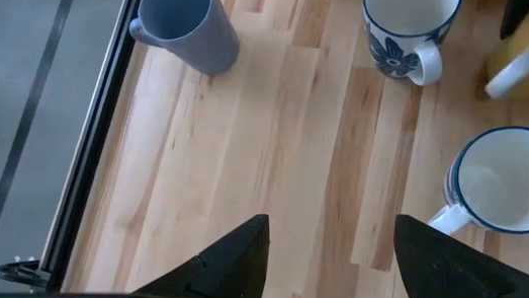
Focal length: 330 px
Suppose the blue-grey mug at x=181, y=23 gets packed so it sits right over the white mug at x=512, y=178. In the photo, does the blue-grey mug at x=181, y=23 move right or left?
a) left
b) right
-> b
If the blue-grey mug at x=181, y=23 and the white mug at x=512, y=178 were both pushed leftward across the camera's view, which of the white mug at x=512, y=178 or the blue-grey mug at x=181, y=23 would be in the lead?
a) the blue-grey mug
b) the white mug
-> a
